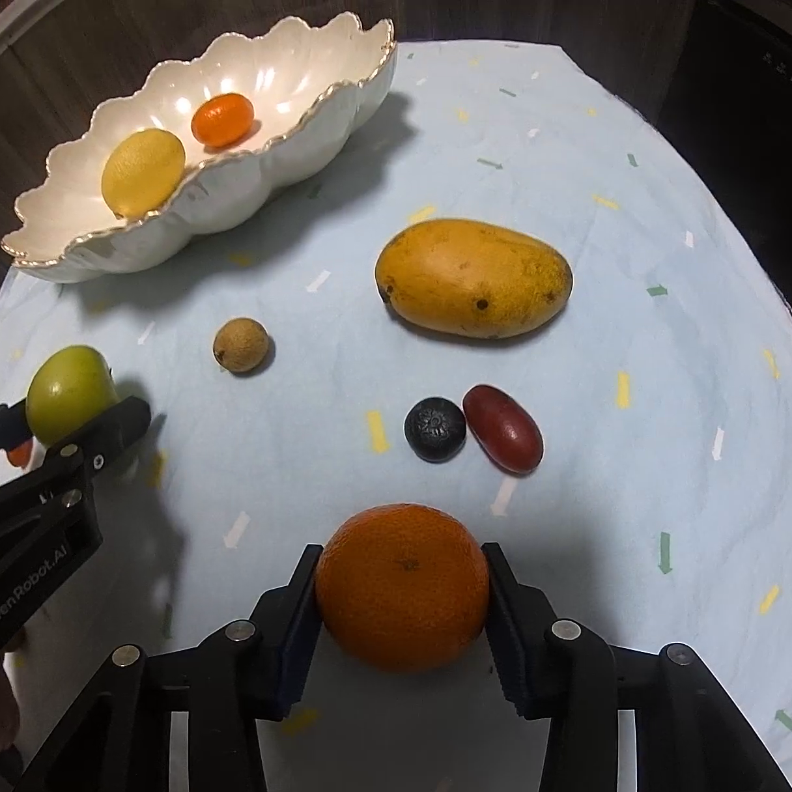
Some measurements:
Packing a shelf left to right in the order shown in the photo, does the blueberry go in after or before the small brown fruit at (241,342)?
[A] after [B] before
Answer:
[A]
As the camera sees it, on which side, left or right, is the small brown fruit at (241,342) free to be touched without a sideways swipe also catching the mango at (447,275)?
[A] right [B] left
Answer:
[B]
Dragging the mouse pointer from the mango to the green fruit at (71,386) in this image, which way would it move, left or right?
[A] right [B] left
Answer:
[B]
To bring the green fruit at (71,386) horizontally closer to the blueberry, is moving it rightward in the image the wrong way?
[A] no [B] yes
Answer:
[A]
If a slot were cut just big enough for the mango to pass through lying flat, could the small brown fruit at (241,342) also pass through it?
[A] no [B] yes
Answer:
[B]
